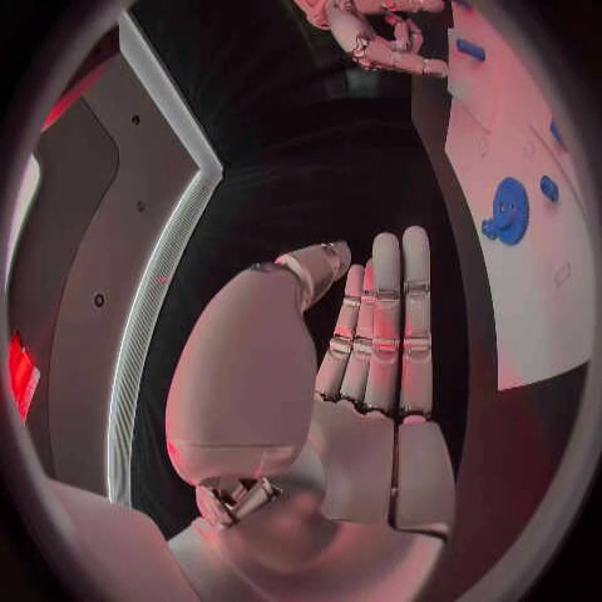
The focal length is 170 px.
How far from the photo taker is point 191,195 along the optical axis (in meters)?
1.402

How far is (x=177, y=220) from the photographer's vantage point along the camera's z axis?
1335 mm

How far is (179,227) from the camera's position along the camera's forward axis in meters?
1.358

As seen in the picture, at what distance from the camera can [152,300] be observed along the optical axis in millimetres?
1215

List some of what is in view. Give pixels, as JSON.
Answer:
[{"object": "board", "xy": [539, 315]}]

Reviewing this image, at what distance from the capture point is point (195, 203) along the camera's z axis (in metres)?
1.438

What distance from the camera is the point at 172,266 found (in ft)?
4.373

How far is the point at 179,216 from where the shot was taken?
1.348 meters
